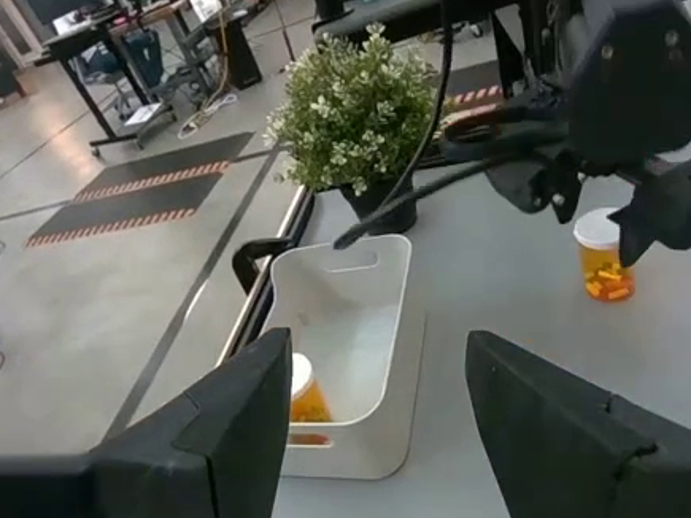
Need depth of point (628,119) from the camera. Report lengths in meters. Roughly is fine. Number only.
0.23
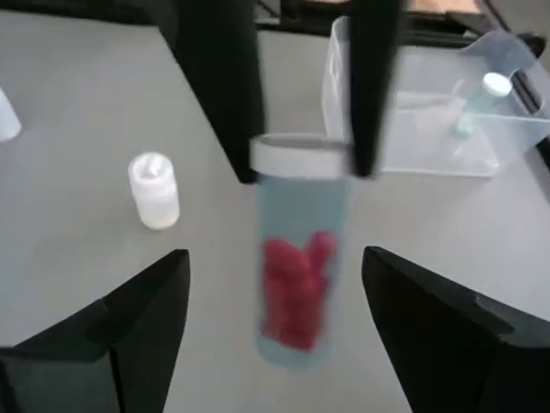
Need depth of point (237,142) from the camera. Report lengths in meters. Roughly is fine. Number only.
0.09
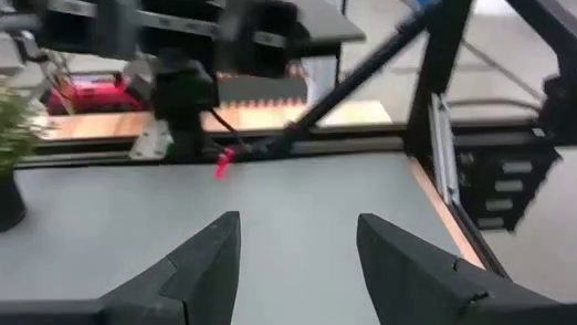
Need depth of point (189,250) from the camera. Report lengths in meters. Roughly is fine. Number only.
0.08
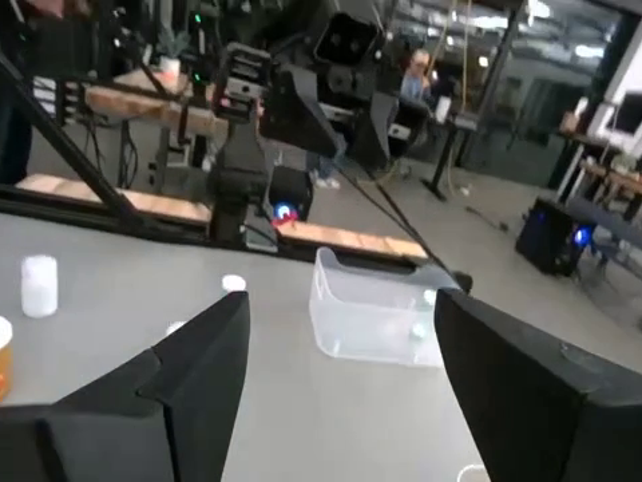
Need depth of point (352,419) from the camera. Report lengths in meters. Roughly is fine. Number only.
0.44
